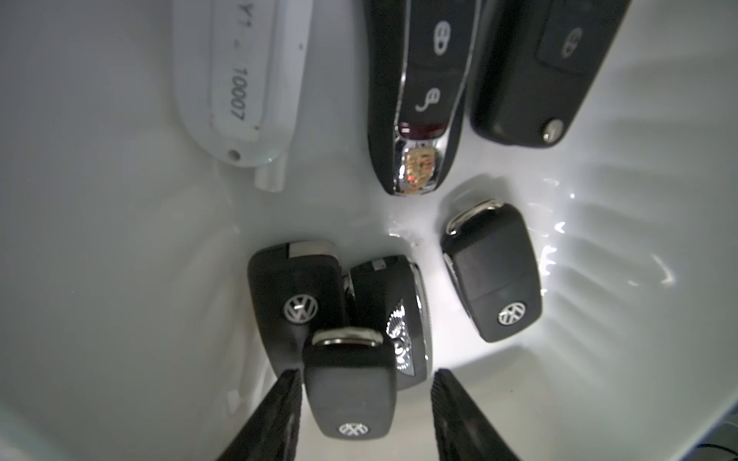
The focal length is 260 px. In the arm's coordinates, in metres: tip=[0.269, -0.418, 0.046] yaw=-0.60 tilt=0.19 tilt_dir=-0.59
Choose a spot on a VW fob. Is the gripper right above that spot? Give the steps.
VW fob: pixel (295, 295)
Where the gripper would land: (364, 380)
Error right in the picture ≈ -0.022 m
Error up in the picture ≈ 0.027 m
Picture right, in the arm's axes = (cos(yaw), sin(yaw)) = (cos(-0.60), sin(-0.60)) = (0.825, -0.565)
Picture up, in the arm's axes = (-sin(yaw), cos(yaw)) = (0.565, 0.825)
Move = error right * picture right + error up * picture up = -0.022 * (0.825, -0.565) + 0.027 * (0.565, 0.825) = (-0.003, 0.035) m
Goal = tip + move = (0.269, -0.418) + (-0.003, 0.035) = (0.266, -0.383) m
Length of the move = sqrt((-0.003)^2 + 0.035^2) = 0.035 m
Lined up (within 0.02 m)? 0.035 >= 0.02, so no
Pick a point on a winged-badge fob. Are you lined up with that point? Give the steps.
Winged-badge fob: pixel (399, 315)
Where the gripper would land: (364, 380)
Error right in the picture ≈ 0.018 m
Error up in the picture ≈ 0.013 m
Picture right, in the arm's axes = (cos(yaw), sin(yaw)) = (cos(-0.60), sin(-0.60)) = (0.825, -0.565)
Picture up, in the arm's axes = (-sin(yaw), cos(yaw)) = (0.565, 0.825)
Move = error right * picture right + error up * picture up = 0.018 * (0.825, -0.565) + 0.013 * (0.565, 0.825) = (0.022, 0.001) m
Goal = tip + move = (0.269, -0.418) + (0.022, 0.001) = (0.291, -0.417) m
Length of the move = sqrt(0.022^2 + 0.001^2) = 0.022 m
Lined up (within 0.02 m)? 0.022 >= 0.02, so no
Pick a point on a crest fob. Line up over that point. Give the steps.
Crest fob: pixel (419, 100)
Where the gripper would land: (364, 380)
Error right in the picture ≈ 0.018 m
Error up in the picture ≈ 0.087 m
Picture right, in the arm's axes = (cos(yaw), sin(yaw)) = (cos(-0.60), sin(-0.60)) = (0.825, -0.565)
Picture up, in the arm's axes = (-sin(yaw), cos(yaw)) = (0.565, 0.825)
Move = error right * picture right + error up * picture up = 0.018 * (0.825, -0.565) + 0.087 * (0.565, 0.825) = (0.064, 0.062) m
Goal = tip + move = (0.269, -0.418) + (0.064, 0.062) = (0.333, -0.356) m
Length of the move = sqrt(0.064^2 + 0.062^2) = 0.089 m
Lined up already (within 0.02 m)? 0.089 >= 0.02, so no
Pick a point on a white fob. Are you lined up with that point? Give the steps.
White fob: pixel (243, 80)
Where the gripper would land: (364, 380)
Error right in the picture ≈ -0.027 m
Error up in the picture ≈ 0.091 m
Picture right, in the arm's axes = (cos(yaw), sin(yaw)) = (cos(-0.60), sin(-0.60)) = (0.825, -0.565)
Picture up, in the arm's axes = (-sin(yaw), cos(yaw)) = (0.565, 0.825)
Move = error right * picture right + error up * picture up = -0.027 * (0.825, -0.565) + 0.091 * (0.565, 0.825) = (0.029, 0.090) m
Goal = tip + move = (0.269, -0.418) + (0.029, 0.090) = (0.298, -0.328) m
Length of the move = sqrt(0.029^2 + 0.090^2) = 0.095 m
Lined up (within 0.02 m)? 0.095 >= 0.02, so no
